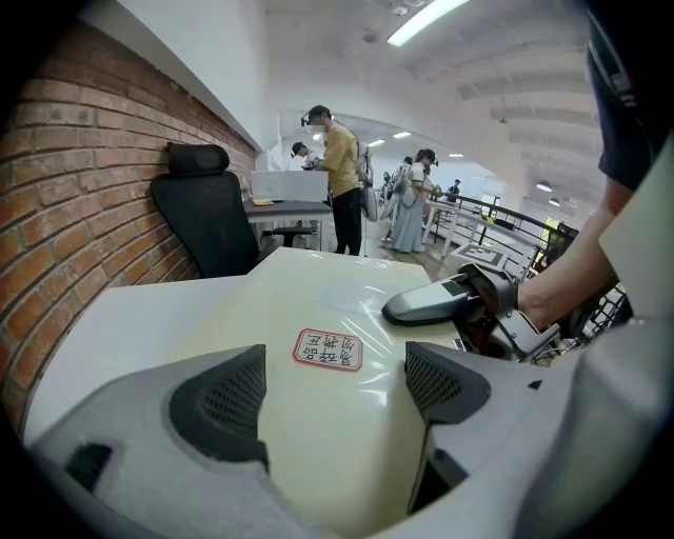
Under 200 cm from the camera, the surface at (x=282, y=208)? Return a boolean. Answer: True
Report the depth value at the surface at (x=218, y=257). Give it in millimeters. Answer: 616 mm
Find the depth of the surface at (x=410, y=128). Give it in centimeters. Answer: 270.9 cm
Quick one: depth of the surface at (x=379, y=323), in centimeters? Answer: 11.4 cm
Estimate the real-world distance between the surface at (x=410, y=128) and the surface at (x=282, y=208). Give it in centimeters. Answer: 386.6 cm
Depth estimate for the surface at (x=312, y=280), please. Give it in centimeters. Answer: 14.1 cm
